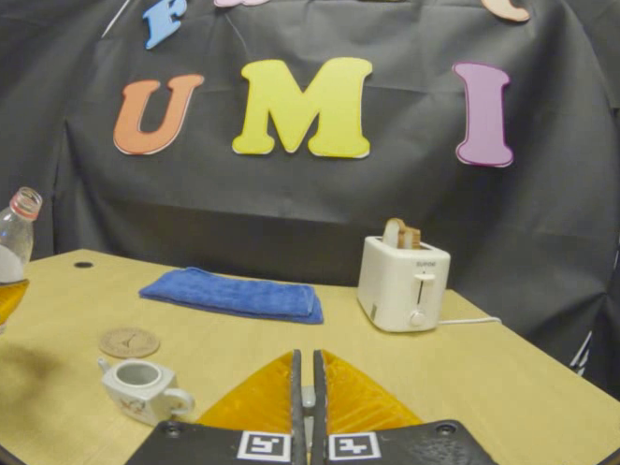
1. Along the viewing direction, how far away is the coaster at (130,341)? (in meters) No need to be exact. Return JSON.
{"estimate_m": 0.37}
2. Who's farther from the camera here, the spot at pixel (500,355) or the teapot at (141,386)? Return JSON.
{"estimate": "spot at pixel (500,355)"}
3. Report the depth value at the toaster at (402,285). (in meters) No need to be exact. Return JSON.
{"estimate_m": 0.49}
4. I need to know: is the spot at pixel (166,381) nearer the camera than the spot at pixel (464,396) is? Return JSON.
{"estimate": true}
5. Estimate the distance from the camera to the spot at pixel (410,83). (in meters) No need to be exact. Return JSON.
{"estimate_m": 0.65}
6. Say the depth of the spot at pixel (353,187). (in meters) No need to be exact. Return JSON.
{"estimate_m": 0.71}
